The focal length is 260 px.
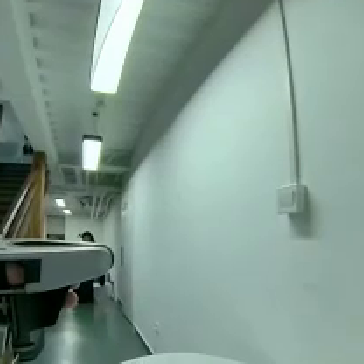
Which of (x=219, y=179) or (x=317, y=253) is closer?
(x=317, y=253)

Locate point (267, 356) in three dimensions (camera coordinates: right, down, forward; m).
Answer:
(0.295, 0.608, 0.768)

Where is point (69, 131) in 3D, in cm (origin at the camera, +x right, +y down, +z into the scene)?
(-143.9, -66.3, 333.8)

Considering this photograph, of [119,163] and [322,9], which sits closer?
[322,9]

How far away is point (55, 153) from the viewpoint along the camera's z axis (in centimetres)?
366.1

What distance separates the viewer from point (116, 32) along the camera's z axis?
4.227ft

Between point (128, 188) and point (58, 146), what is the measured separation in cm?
118.3

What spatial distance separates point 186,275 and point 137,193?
1.87 metres

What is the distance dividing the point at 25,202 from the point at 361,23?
3.25m

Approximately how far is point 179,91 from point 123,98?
32.60 inches

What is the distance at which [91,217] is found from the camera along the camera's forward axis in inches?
211.45

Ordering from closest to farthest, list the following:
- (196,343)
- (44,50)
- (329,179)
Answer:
(329,179) → (196,343) → (44,50)

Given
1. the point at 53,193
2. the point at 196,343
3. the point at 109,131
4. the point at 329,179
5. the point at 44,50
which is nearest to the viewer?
the point at 329,179

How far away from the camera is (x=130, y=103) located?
8.931 feet

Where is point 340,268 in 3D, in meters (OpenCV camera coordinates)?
(0.402, 0.209, 0.572)

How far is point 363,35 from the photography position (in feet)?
1.91

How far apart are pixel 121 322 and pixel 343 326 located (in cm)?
363.5

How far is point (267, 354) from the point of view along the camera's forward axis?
769mm

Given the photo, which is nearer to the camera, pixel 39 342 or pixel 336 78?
pixel 336 78

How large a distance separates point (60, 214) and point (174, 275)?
404.4cm

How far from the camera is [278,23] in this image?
0.93m

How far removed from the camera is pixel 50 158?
11.910 ft

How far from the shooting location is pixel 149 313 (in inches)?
93.40
